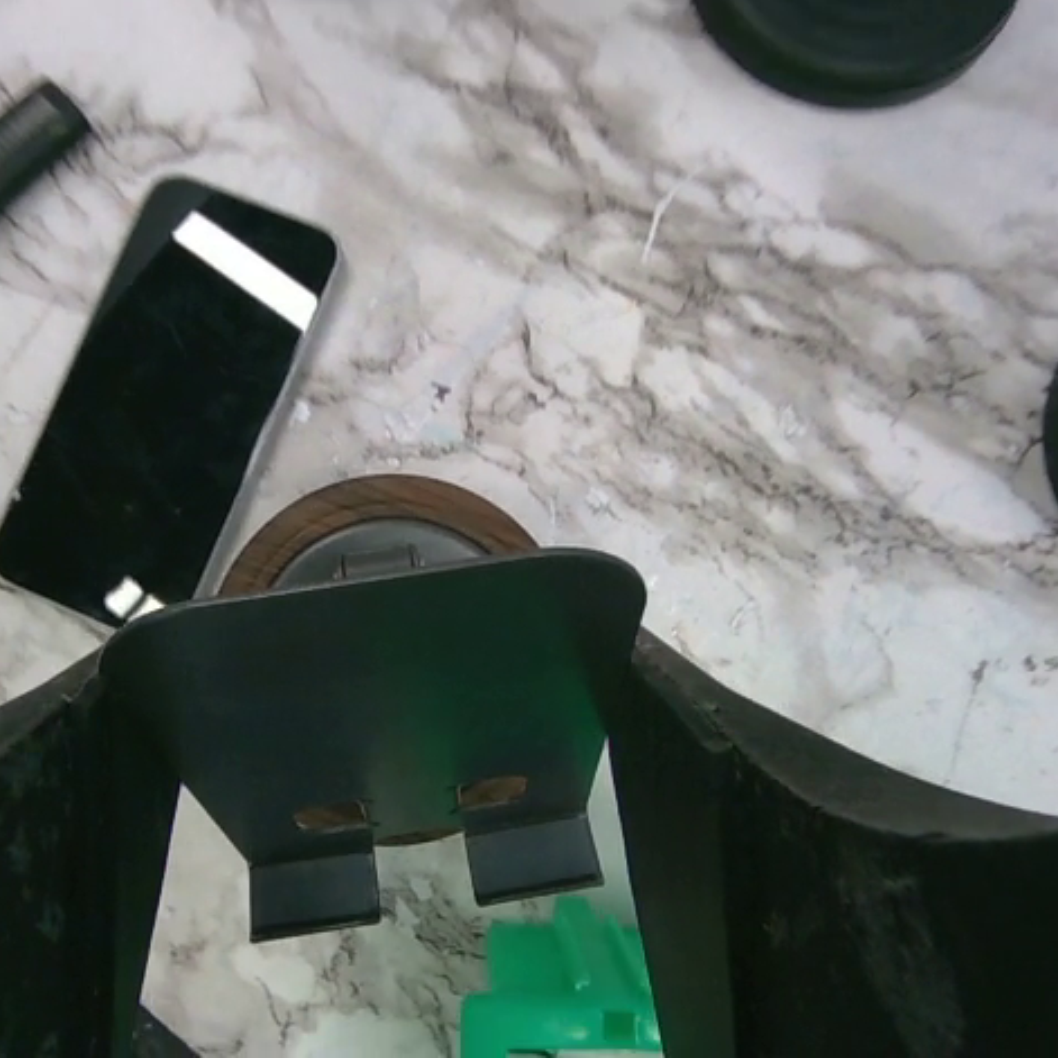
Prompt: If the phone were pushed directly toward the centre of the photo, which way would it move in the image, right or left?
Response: right

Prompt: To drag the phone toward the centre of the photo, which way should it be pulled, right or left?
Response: right

